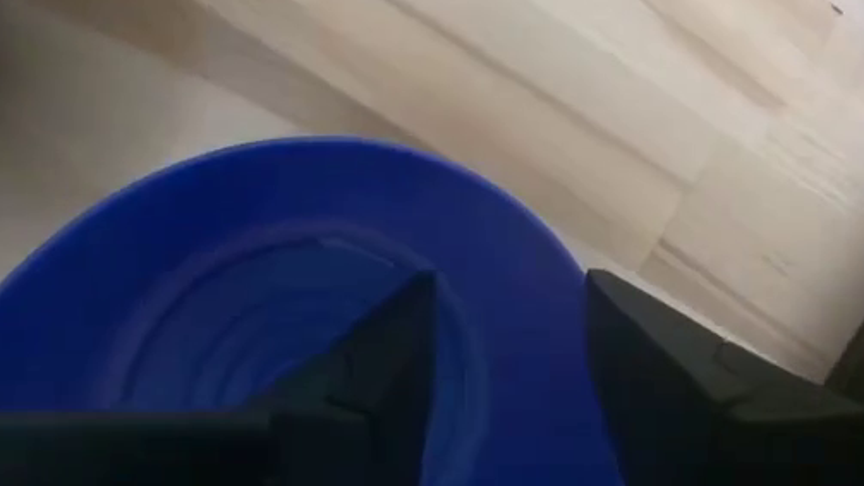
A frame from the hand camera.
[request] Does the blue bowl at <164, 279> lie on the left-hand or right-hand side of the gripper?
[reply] Left.
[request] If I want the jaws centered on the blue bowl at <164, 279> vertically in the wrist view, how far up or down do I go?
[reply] Up 3 mm.
